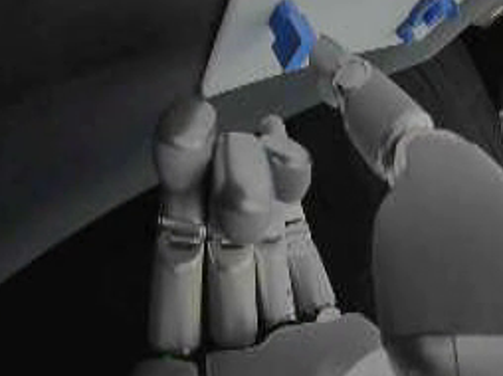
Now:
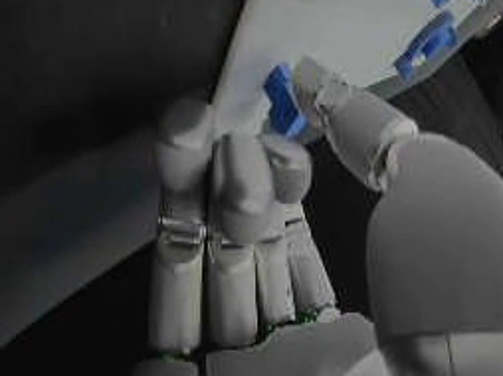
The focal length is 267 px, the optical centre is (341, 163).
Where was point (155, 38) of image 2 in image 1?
out of view
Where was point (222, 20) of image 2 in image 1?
out of view
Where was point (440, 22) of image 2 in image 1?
out of view
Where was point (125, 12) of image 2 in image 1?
out of view
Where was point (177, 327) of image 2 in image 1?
on the gripper
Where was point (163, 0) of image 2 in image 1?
out of view
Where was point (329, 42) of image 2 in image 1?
out of view
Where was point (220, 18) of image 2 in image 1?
out of view
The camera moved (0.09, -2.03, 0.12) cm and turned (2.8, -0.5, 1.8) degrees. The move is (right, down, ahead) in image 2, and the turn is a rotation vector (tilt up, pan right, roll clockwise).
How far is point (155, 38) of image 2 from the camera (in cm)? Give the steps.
Match in image 1: out of view, so can't triangulate
Depth ≈ 6.8 cm
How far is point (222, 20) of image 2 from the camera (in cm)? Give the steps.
Match in image 1: out of view, so can't triangulate
Depth ≈ 8.4 cm
